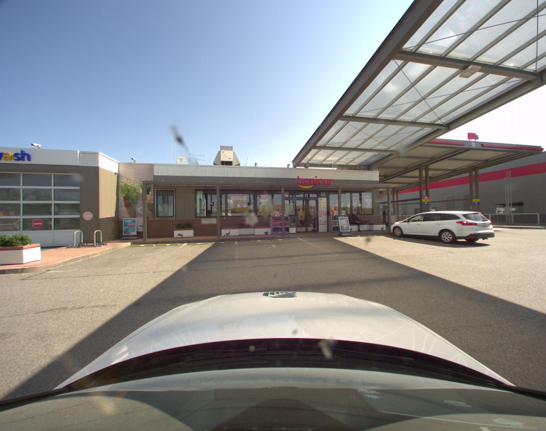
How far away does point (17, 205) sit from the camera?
11.0 m

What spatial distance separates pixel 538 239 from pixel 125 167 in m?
21.9

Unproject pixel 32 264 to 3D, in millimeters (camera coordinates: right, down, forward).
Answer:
(-6752, 1378, 5641)

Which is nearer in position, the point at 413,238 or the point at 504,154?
the point at 413,238

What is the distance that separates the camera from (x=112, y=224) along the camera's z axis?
11043 millimetres

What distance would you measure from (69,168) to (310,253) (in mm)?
11842

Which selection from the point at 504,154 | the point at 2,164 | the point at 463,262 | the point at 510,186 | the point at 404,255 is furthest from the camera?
the point at 510,186

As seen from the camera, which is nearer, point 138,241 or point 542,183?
point 138,241

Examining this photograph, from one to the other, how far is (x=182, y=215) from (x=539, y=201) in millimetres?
32950

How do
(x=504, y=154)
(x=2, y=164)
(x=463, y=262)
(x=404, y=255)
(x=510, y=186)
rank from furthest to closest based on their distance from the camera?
(x=510, y=186) > (x=504, y=154) > (x=2, y=164) > (x=404, y=255) > (x=463, y=262)

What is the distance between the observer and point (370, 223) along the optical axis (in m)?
15.0

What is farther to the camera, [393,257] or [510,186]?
[510,186]

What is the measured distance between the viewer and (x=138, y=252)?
8125 millimetres

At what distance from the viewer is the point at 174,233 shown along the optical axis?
12.2 metres

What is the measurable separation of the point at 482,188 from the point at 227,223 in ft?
102

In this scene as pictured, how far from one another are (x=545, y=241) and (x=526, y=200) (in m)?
18.0

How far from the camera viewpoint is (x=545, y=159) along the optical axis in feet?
65.5

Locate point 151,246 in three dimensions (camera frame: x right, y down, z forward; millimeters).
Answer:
(-5899, 1497, 9612)

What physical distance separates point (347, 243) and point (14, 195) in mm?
17595

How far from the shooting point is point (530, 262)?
227 inches

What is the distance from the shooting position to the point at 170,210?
1219 cm

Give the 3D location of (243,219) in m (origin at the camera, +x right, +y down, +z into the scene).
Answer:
(-2.12, 0.32, 13.11)

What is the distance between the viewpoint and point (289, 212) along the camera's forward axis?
14.1m
